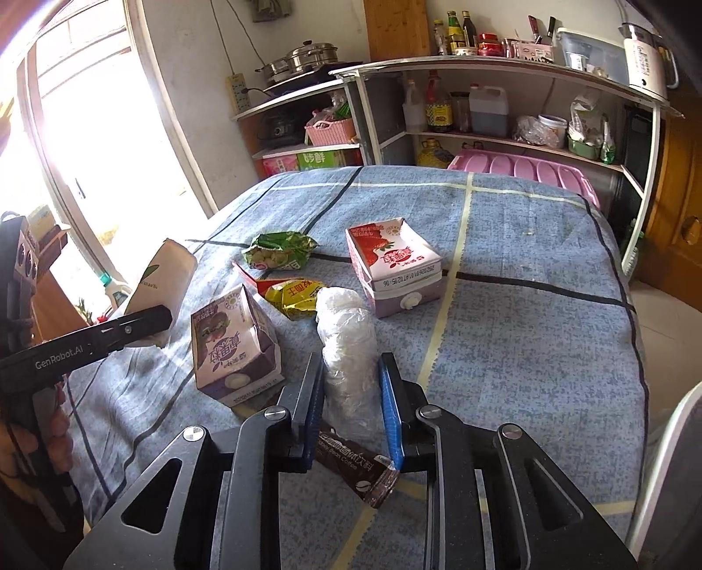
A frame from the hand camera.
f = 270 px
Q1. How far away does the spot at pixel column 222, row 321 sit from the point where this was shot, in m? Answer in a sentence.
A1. The depth of the spot at pixel column 222, row 321 is 0.173 meters.

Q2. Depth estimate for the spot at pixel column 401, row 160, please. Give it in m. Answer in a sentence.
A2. From where the picture was taken, the spot at pixel column 401, row 160 is about 1.141 meters away.

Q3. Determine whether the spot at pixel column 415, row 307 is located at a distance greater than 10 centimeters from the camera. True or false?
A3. true

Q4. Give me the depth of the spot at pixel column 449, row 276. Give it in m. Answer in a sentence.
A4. Relative to the camera, the spot at pixel column 449, row 276 sits at a depth of 0.200 meters.

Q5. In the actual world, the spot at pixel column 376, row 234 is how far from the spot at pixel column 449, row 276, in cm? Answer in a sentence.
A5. The distance from the spot at pixel column 376, row 234 to the spot at pixel column 449, row 276 is 6.6 centimeters.

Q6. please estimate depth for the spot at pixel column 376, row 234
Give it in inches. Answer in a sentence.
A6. From the lens, the spot at pixel column 376, row 234 is about 8.2 inches away.

